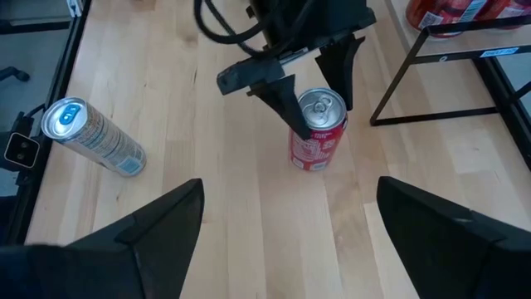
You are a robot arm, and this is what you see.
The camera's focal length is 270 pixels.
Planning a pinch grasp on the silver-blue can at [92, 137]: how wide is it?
5.0 centimeters
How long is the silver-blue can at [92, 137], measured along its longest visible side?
13.9 centimeters
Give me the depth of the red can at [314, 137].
30.5 centimeters
